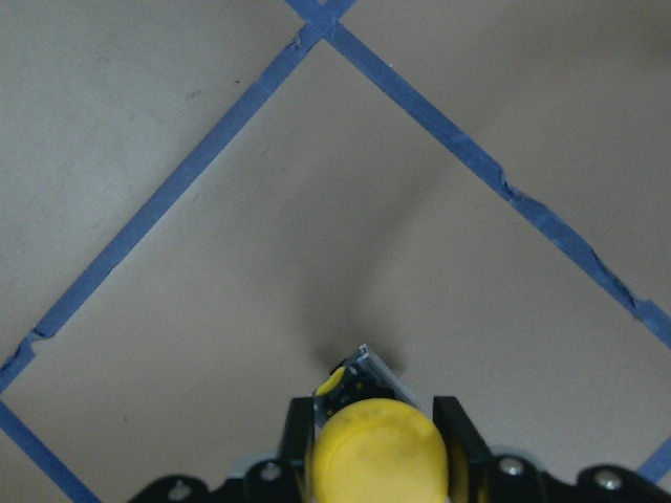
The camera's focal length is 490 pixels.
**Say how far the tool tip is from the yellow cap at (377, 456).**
approximately 2.2 cm

